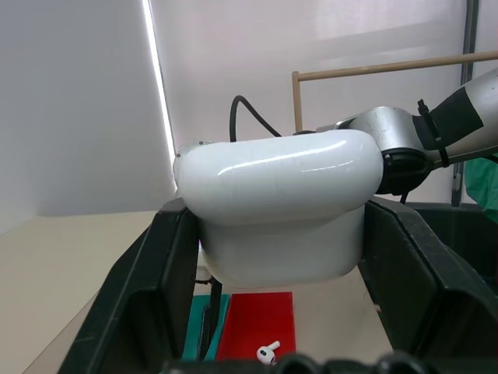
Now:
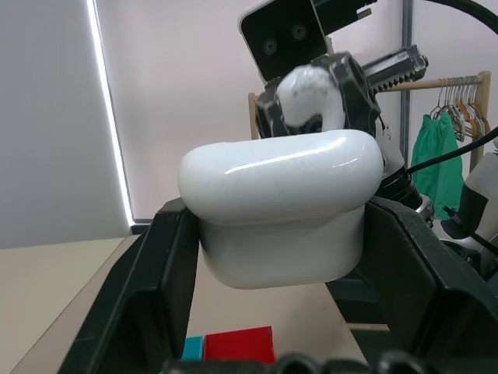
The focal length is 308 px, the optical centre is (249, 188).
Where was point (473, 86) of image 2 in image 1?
out of view
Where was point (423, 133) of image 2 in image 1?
hidden
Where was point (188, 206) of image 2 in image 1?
on the gripper
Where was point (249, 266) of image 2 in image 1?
moved
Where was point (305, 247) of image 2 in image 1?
moved
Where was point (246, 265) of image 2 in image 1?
moved
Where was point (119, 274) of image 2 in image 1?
on the gripper
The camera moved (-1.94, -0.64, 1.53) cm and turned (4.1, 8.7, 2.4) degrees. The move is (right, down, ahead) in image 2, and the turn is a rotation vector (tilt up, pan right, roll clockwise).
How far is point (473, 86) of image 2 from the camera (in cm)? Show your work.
In image 1: out of view, so can't triangulate
Depth by eye ≈ 80.6 cm
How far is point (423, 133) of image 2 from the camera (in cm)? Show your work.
In image 1: hidden, so can't triangulate
Depth by eye ≈ 85.2 cm
